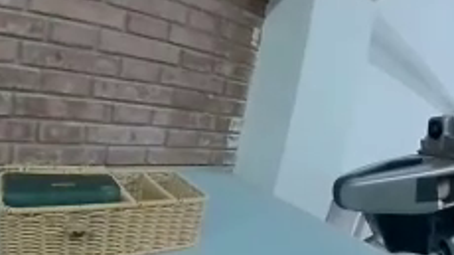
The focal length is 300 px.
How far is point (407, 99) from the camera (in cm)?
161.7
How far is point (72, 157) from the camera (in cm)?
71.5
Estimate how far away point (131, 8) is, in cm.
70.7
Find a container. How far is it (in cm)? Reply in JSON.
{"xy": [97, 236], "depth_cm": 37.6}
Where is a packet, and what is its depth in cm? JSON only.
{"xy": [66, 190], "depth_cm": 38.4}
